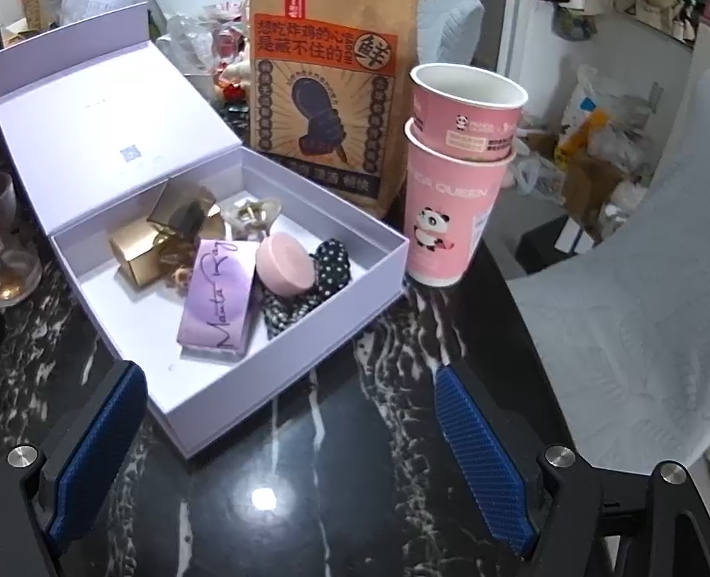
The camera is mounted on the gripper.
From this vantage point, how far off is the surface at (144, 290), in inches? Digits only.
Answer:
13.8
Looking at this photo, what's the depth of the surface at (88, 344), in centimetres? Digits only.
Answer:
30.9
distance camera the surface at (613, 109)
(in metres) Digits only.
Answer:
1.652
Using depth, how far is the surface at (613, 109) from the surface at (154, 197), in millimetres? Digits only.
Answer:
2034
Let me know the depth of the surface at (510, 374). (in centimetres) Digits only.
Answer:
32.4
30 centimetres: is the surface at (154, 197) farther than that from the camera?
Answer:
yep
